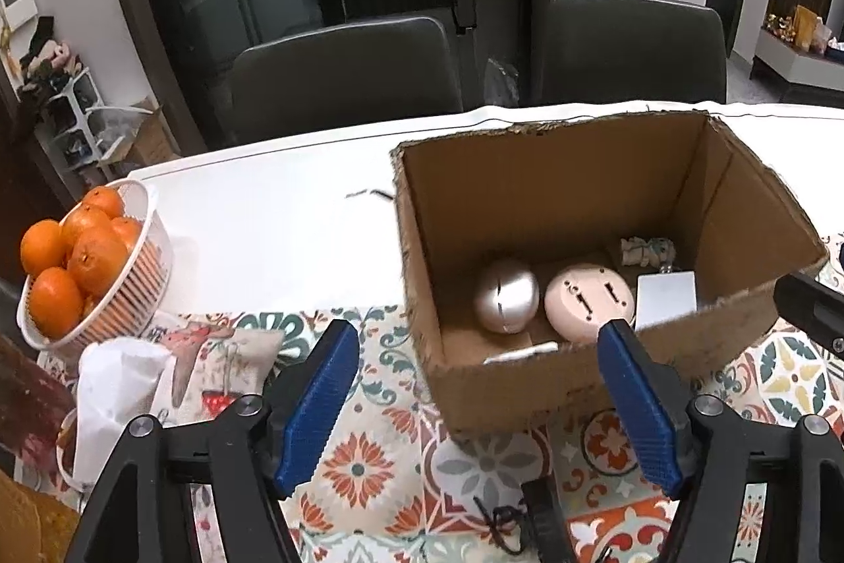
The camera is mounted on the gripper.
What's the camera depth reading for the white block at column 665, row 296? (in millimetres)

289

Any idea how wide the silver ball at column 506, row 296 is? (in millimetres)

48

Is the small figurine at column 643, row 252 farther from the camera than the open cardboard box at column 732, row 327, or is it the other way around?

small figurine

From the camera, how far is the silver ball at column 506, row 296? (in millimetres)

294

If I drew a straight line from the silver ball at column 506, row 296 to the open cardboard box at column 732, row 327, how long would it be? (in millimetres)

160

